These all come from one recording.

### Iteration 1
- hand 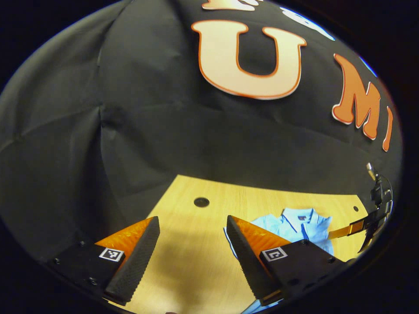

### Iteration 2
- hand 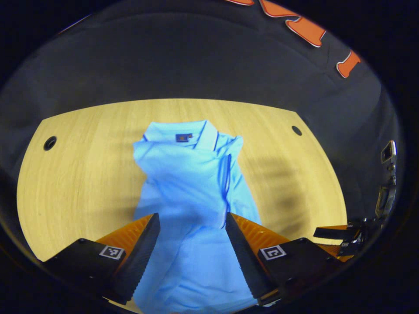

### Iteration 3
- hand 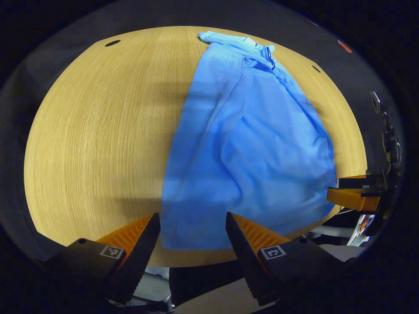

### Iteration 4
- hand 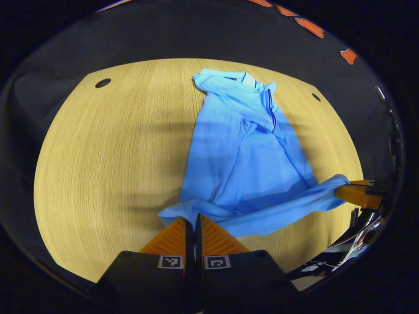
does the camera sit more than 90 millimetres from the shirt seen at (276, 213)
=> yes
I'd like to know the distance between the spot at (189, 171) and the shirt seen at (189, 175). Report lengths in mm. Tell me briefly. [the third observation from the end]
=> About 9 millimetres apart.
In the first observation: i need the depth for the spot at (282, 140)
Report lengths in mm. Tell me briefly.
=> Around 413 millimetres.
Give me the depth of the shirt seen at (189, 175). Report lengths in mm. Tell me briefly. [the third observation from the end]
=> Somewhere near 257 millimetres.
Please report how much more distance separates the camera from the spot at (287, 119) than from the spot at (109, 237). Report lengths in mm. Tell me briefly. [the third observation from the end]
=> About 476 millimetres further away.
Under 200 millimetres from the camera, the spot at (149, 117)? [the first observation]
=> no
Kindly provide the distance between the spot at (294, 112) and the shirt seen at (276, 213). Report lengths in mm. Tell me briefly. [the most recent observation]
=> Roughly 355 millimetres in a straight line.
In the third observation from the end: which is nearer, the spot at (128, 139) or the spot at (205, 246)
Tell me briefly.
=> The spot at (205, 246) is closer to the camera.
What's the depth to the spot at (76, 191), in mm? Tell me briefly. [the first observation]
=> Around 303 millimetres.
